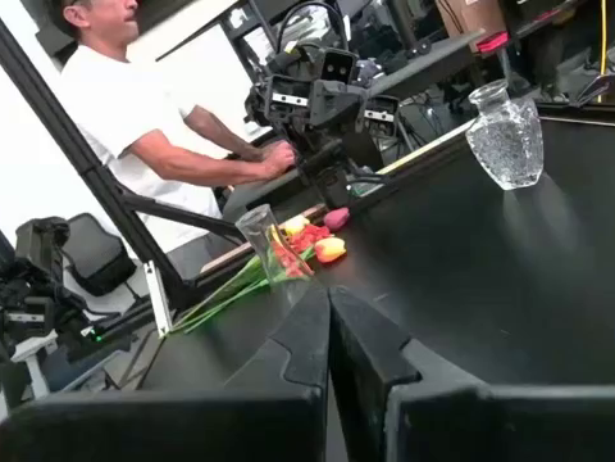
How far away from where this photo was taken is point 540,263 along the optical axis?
14.94 inches

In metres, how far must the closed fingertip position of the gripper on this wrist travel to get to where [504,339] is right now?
0.266

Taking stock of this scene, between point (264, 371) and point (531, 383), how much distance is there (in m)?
0.278

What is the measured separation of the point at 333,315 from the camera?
3.42 inches

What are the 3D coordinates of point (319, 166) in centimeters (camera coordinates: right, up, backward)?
(2.1, 11.2, -72.2)

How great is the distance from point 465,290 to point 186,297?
1.831 ft

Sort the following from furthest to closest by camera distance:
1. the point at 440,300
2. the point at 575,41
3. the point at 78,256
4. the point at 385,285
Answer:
the point at 78,256 → the point at 575,41 → the point at 385,285 → the point at 440,300

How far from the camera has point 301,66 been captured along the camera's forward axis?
0.607 m

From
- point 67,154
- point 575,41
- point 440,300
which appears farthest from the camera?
point 575,41

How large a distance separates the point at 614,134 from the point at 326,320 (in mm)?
594

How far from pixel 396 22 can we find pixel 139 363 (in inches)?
51.13

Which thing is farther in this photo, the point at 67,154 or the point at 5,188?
the point at 5,188

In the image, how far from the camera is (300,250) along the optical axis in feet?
2.198

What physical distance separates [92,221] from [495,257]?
366.8 cm

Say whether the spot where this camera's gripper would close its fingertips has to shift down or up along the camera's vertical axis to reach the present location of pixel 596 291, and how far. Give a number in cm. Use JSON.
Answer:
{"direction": "down", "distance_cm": 2.7}

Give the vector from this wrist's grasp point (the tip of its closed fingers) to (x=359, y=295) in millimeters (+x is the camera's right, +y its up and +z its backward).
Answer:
(53, -57, -381)

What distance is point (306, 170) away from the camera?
0.716m

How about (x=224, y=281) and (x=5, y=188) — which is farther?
(x=5, y=188)

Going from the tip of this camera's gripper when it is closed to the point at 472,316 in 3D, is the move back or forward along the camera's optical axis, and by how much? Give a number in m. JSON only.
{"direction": "forward", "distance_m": 0.254}

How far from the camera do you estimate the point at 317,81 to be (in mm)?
526

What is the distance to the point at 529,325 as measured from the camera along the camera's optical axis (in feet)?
1.058

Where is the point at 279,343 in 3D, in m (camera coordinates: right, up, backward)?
(-0.005, -0.019, -0.072)

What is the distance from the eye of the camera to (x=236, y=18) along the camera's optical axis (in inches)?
124.11

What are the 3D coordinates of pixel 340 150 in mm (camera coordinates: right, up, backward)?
(56, 138, -722)

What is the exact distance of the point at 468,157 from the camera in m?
0.715

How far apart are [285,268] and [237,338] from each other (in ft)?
0.416

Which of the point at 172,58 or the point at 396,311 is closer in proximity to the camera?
the point at 396,311
